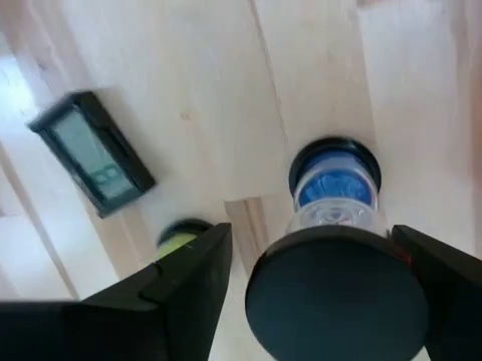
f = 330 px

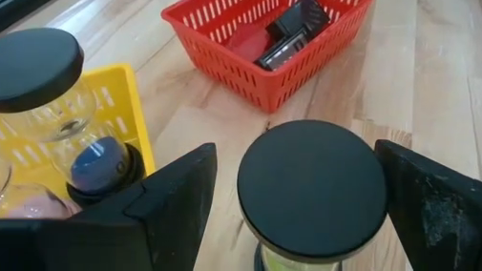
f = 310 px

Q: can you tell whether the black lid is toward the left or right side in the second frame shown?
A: left
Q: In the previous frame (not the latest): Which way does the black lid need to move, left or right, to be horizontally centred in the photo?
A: left
